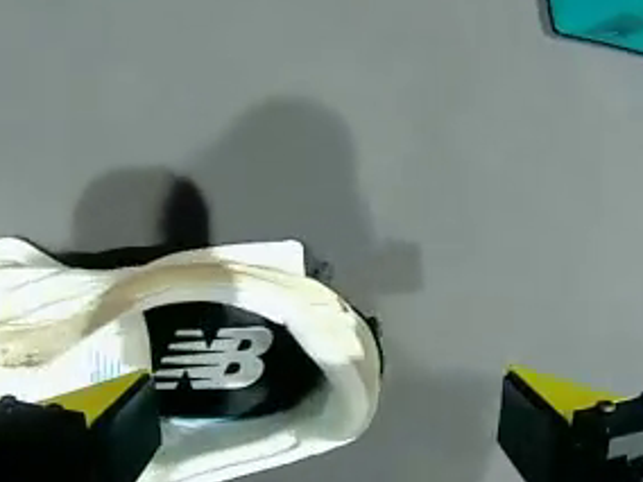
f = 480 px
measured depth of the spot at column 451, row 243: 28.1 centimeters
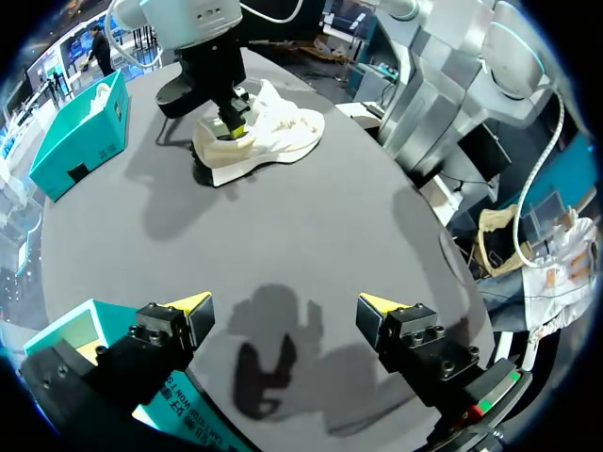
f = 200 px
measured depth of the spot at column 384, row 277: 32.3 centimeters
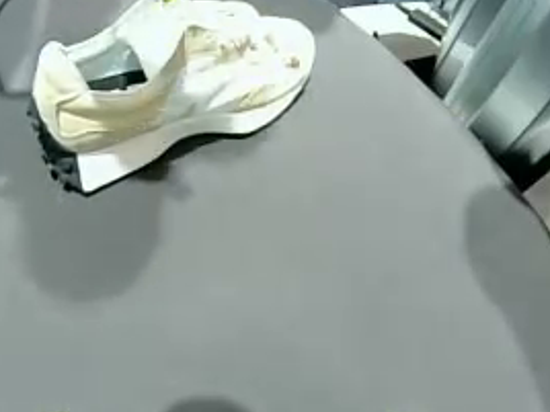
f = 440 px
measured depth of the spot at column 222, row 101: 36.1 centimeters
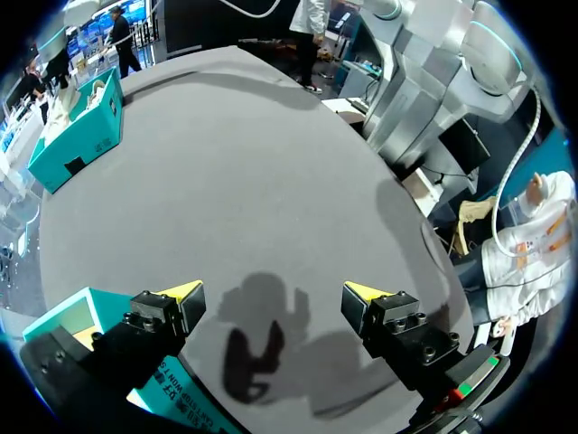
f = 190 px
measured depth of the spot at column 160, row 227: 28.4 centimeters
